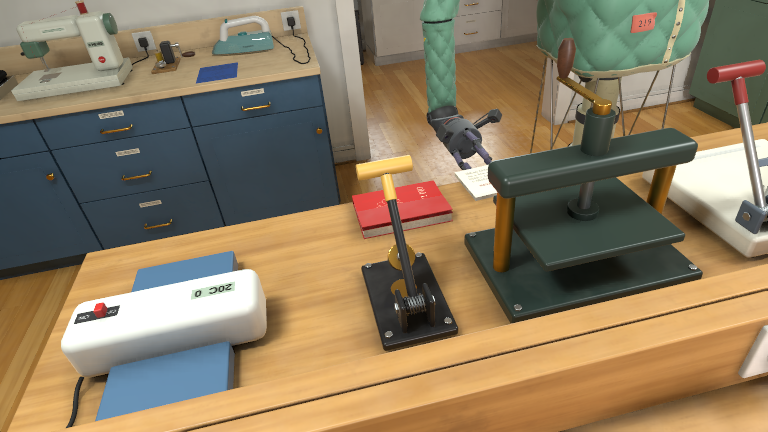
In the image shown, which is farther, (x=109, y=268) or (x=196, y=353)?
(x=109, y=268)

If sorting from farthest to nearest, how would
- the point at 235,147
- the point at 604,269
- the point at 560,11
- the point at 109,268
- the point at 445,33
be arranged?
the point at 235,147 > the point at 560,11 > the point at 445,33 > the point at 109,268 > the point at 604,269

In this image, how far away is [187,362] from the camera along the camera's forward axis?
652mm

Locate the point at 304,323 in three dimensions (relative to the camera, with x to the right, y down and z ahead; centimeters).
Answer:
(-12.0, 16.2, 73.1)

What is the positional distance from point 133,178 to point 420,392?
190.9 centimetres

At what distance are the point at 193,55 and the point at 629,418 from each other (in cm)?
213.8

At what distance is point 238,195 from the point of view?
2207mm

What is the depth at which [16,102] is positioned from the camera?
1908 mm

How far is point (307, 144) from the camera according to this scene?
2141 millimetres

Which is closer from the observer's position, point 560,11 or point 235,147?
point 560,11

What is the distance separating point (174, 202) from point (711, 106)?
10.184ft

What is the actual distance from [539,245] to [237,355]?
45.4 cm

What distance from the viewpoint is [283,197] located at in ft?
7.424

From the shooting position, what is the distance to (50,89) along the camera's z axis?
74.88 inches

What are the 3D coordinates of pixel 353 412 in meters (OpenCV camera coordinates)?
(-0.030, 0.190, 0.471)

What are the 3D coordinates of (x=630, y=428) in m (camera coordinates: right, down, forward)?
(0.283, 0.244, 0.558)

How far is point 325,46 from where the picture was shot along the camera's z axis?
2.507 m

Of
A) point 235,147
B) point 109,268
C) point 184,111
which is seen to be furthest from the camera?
point 235,147

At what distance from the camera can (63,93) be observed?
1919 mm

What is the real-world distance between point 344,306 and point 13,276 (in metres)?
2.255

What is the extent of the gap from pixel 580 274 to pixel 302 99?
1.553 metres

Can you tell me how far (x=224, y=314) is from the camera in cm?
65.4

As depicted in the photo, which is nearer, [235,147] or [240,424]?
[240,424]
